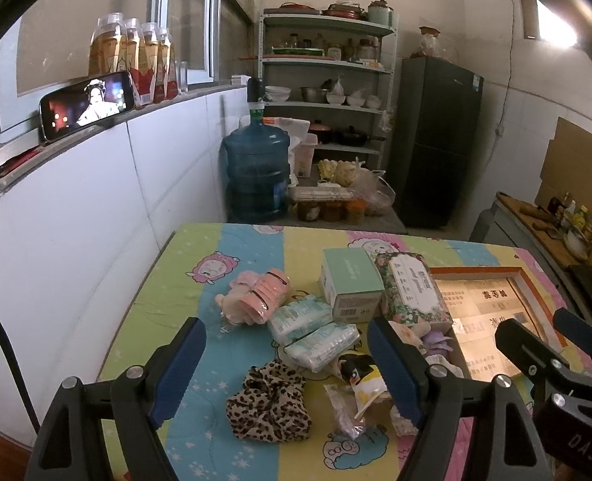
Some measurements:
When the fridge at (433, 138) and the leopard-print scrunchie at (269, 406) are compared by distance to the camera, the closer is the leopard-print scrunchie.
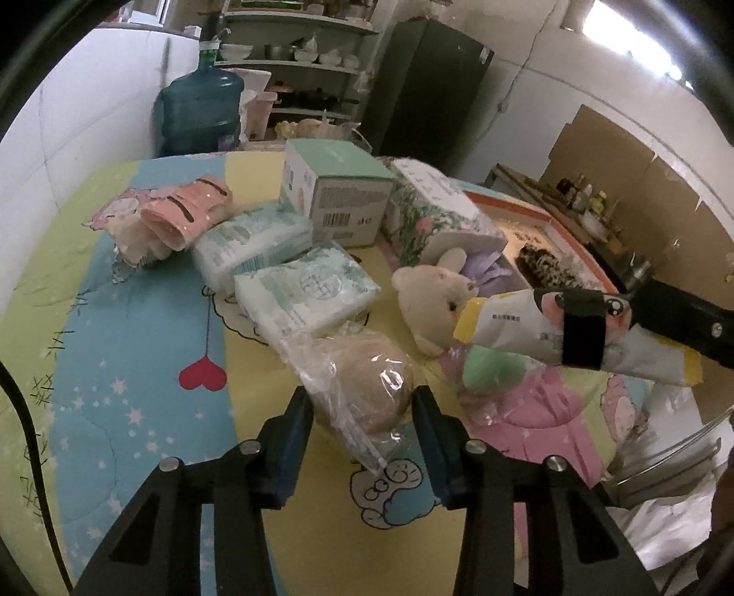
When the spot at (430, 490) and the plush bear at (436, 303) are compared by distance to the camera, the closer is the spot at (430, 490).
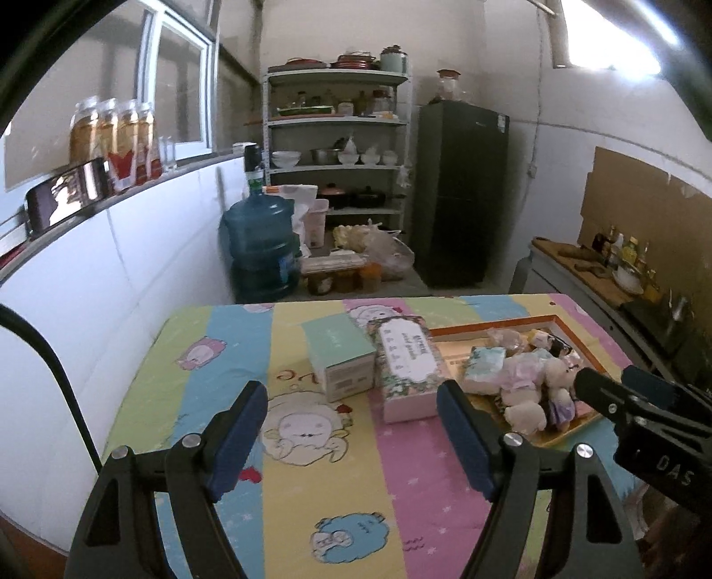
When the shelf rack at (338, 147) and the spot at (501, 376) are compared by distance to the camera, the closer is the spot at (501, 376).
